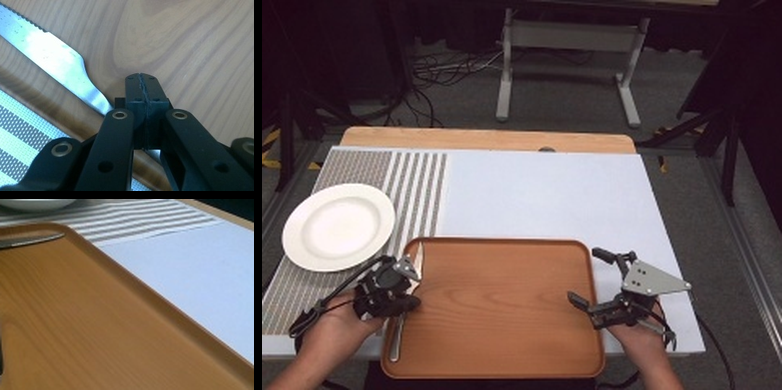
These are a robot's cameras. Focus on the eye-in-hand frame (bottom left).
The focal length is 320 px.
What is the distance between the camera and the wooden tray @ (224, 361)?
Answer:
It's roughly 22.9 centimeters from the lens.
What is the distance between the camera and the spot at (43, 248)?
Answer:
It's roughly 37.1 centimeters from the lens.
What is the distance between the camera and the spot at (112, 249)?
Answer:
It's roughly 39.7 centimeters from the lens.
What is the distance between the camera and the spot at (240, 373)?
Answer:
It's roughly 22.0 centimeters from the lens.
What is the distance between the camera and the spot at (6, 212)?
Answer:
It's roughly 47.2 centimeters from the lens.
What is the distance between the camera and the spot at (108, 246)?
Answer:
It's roughly 40.2 centimeters from the lens.
